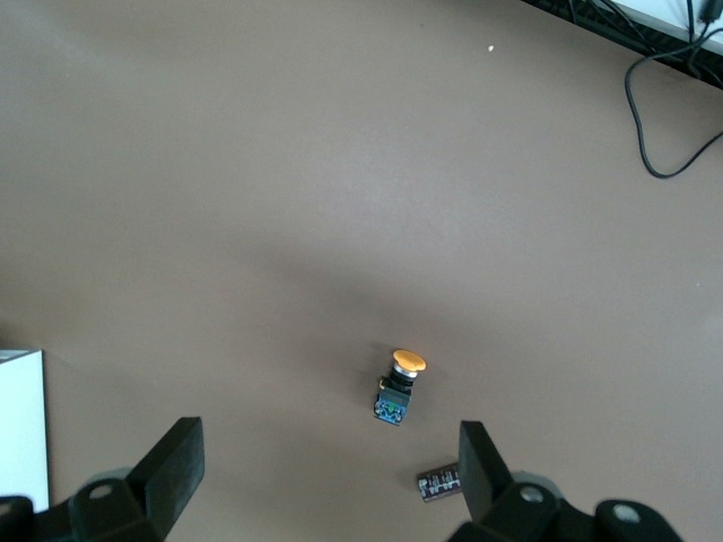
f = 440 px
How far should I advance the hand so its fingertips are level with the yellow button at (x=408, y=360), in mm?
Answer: Still 321 millimetres.
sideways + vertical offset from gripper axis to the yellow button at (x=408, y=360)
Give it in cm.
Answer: Move the gripper 6.3 centimetres to the right and 7.7 centimetres down.
